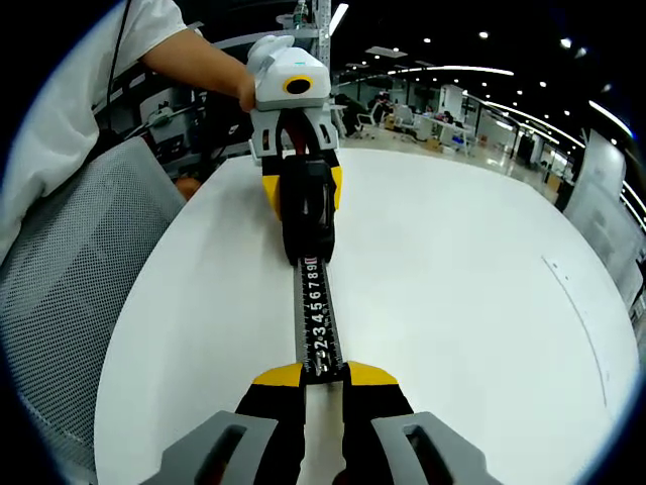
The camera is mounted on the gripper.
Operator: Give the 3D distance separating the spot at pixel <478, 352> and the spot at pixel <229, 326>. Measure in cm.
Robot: 19.3 centimetres
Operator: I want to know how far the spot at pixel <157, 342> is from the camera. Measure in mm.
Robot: 122 millimetres
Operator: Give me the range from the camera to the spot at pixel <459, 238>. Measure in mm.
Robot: 223 millimetres
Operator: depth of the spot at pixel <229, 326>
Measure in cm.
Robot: 14.1 centimetres
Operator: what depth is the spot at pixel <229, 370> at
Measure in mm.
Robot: 117 millimetres
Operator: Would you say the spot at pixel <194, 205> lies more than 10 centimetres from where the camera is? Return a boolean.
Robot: true
